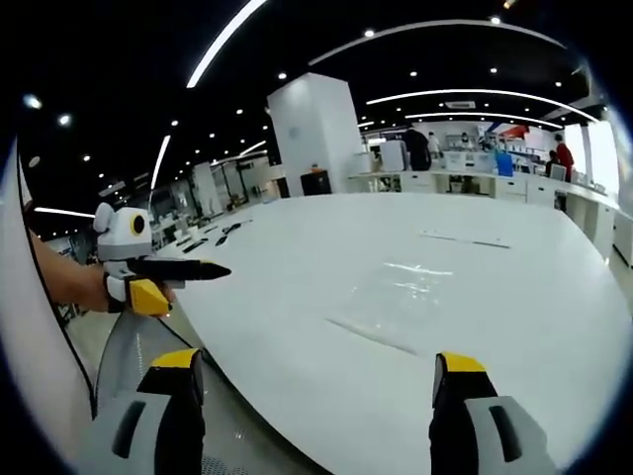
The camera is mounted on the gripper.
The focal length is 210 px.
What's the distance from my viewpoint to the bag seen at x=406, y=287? 14.2 inches
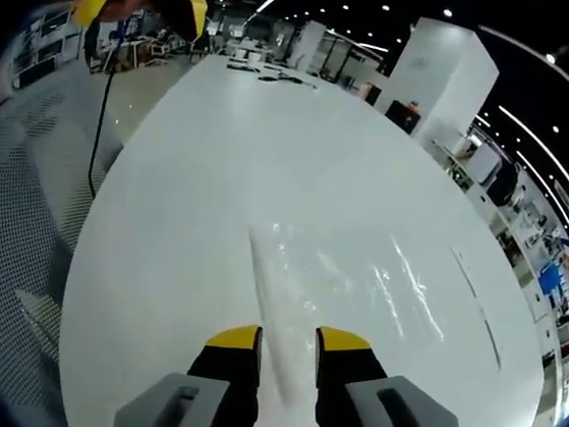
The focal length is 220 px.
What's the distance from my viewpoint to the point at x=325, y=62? 192.4 inches
